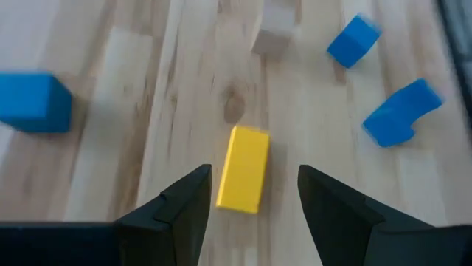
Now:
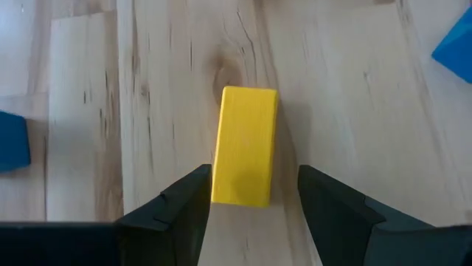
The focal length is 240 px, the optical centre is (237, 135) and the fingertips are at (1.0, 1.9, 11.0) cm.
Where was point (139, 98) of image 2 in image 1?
[168, 102]
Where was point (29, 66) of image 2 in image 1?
[86, 54]
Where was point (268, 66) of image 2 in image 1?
[263, 107]
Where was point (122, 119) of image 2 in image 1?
[152, 115]
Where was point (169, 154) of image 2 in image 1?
[184, 149]
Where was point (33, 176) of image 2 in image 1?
[68, 142]
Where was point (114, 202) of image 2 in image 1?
[133, 175]
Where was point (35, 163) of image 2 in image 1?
[72, 132]
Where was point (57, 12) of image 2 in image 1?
[119, 22]
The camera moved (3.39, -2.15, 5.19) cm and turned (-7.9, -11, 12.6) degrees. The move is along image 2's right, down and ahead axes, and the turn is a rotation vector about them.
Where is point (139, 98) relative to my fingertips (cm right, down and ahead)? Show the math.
Match in image 1: (168, 102)
Lens distortion: small
Without the rotation = (168, 102) rotated by (7.9, 11, -12.6) degrees = (205, 80)
Disparity in x = 205 − 139 = 66 px
Pixels from centre = 205 − 237 = -32 px
Depth = (focal length × move right − pixels from centre × move ahead) / disparity = (240 × 3.39 − (-32) × 5.19) / 66 = (813.6 − (-166.08)) / 66 = 979.68 / 66 = 14.8 cm
Right of the camera = (x − centre x) × depth / focal length = (139 − 237) × 14.8 / 240 = -6.0 cm
Down from the camera = (y − centre y) × depth / focal length = (98 − 135) × 14.8 / 240 = -2.3 cm
Offset = (right, down, depth) − fingertips = (-6.0, -2.3, 14.8) − (1.0, 1.9, 11.0) = (-7.0, -4.2, 3.8) cm
Is that point where the fingertips would close? no
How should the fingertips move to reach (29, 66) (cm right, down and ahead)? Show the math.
Match in image 1: (86, 54)
Lens distortion: small
Without the rotation = (86, 54) rotated by (7.9, 11, -12.6) degrees = (123, 55)
Disparity in x = 123 − 29 = 94 px
Pixels from centre = 123 − 237 = -114 px
Depth = (focal length × move right − pixels from centre × move ahead) / disparity = (240 × 3.39 − (-114) × 5.19) / 94 = (813.6 − (-591.66)) / 94 = 1405.26 / 94 = 14.9 cm
Right of the camera ≈ -13.1 cm
Down from the camera ≈ -4.4 cm
Offset = (right, down, depth) − fingertips = (-13.1, -4.4, 14.9) − (1.0, 1.9, 11.0) = (-14.1, -6.3, 3.9) cm
Is that point where the fingertips would close? no
